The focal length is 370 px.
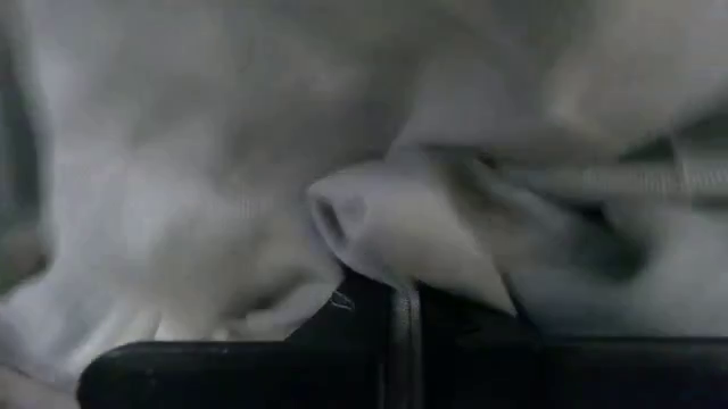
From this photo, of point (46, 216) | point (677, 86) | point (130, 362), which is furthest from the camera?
point (46, 216)

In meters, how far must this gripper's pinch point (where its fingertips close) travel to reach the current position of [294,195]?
0.041

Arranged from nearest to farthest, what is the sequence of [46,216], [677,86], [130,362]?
[130,362]
[677,86]
[46,216]

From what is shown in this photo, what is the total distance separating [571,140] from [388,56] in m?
0.058

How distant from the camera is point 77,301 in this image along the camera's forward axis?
0.127 meters

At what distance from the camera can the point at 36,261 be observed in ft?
0.417

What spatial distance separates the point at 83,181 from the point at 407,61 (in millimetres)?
114

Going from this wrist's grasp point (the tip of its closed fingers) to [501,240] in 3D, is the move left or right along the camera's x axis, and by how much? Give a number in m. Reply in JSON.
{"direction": "right", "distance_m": 0.029}

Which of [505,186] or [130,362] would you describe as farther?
[505,186]

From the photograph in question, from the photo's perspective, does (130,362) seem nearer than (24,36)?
Yes

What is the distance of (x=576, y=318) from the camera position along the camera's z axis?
10.0 cm

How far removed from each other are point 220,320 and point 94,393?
0.096 meters

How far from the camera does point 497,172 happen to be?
10.9 cm

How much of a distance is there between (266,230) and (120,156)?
54mm

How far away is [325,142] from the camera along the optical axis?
0.118 metres

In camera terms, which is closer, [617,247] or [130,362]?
[130,362]

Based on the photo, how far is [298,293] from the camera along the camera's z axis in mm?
124

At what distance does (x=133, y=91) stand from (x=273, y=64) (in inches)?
1.78

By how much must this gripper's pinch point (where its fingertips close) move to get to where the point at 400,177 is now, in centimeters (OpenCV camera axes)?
(0.1, -2.6, -0.5)

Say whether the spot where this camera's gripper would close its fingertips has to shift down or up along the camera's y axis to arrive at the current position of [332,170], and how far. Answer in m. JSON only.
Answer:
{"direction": "up", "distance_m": 0.030}

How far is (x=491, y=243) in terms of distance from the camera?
103 millimetres

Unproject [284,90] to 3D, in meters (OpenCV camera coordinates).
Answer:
(-0.023, -0.035, 0.113)

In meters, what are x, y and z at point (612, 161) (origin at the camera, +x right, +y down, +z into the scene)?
(0.073, -0.013, 0.106)

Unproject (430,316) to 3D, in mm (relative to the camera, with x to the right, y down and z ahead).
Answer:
(14, 22, 73)

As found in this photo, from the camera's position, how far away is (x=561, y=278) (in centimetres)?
10.4

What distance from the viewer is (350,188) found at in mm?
108

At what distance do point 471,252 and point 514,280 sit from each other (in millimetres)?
16
